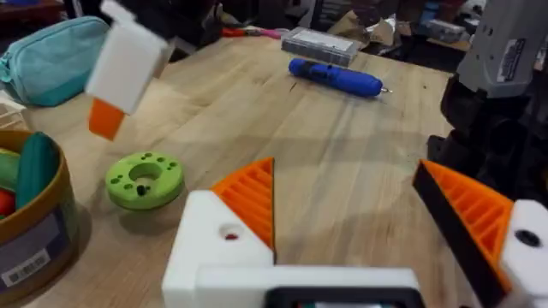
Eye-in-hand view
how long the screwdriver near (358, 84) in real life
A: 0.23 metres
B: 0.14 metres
A: 0.23 metres
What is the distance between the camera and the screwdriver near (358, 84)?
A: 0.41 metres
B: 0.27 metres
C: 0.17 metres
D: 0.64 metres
D: 0.64 metres
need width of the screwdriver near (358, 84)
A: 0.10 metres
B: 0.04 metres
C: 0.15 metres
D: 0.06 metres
B: 0.04 metres
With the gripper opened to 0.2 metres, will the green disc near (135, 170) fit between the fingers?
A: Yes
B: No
A: Yes
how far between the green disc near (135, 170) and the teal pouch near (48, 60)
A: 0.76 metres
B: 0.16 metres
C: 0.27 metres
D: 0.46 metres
C: 0.27 metres
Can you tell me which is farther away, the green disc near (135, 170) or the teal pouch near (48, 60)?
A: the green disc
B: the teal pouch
B: the teal pouch
